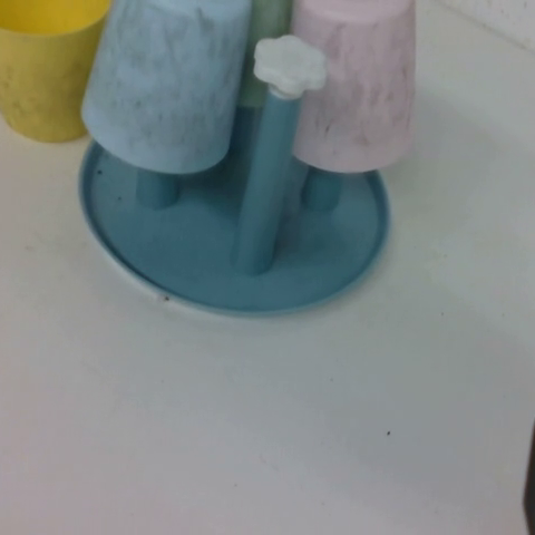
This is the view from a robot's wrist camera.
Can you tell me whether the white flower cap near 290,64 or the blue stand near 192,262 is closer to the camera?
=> white flower cap
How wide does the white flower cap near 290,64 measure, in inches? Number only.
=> 1.2
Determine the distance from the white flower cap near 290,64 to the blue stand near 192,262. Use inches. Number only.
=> 5.6
